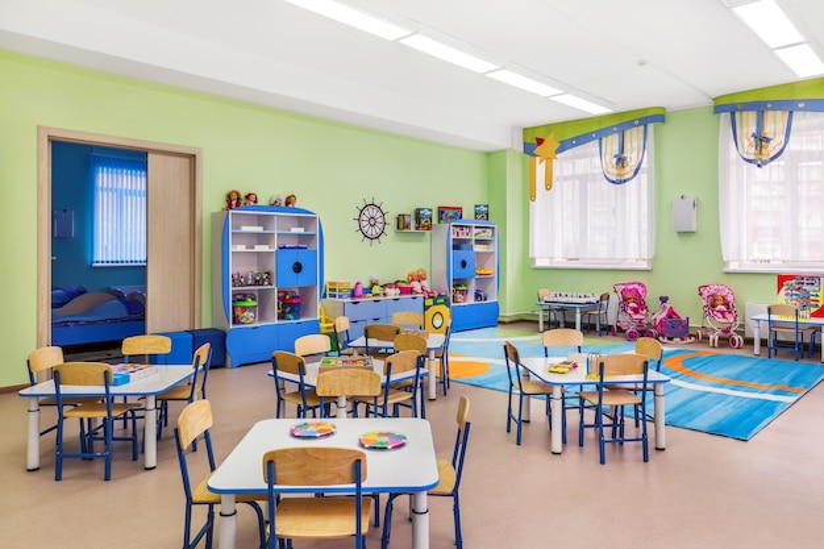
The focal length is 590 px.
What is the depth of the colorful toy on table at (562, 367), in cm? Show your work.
Edge pixels: (547, 369), (577, 365)
Actual size ~ 24.5 cm
Size in pixels = sqrt((577 - 547)**2 + (369 - 365)**2) = 30 px
Distance from the camera = focal length * actual size / size in pixels = 590 * 24.5 / 30 = 481.8 cm
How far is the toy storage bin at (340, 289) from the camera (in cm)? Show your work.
Edge pixels: (325, 289), (352, 289)
Actual size ~ 41.9 cm
Size in pixels = 352 - 325 = 27 px
Distance from the camera = focal length * actual size / size in pixels = 590 * 41.9 / 27 = 915.6 cm
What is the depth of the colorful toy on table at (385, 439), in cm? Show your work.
Edge pixels: (358, 440), (406, 440)
Actual size ~ 21.9 cm
Size in pixels = 406 - 358 = 48 px
Distance from the camera = focal length * actual size / size in pixels = 590 * 21.9 / 48 = 269.2 cm
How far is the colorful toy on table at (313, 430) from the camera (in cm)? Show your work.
Edge pixels: (289, 432), (336, 427)
Actual size ~ 22.4 cm
Size in pixels = sqrt((336 - 289)**2 + (432 - 427)**2) = 47 px
Distance from the camera = focal length * actual size / size in pixels = 590 * 22.4 / 47 = 281.2 cm
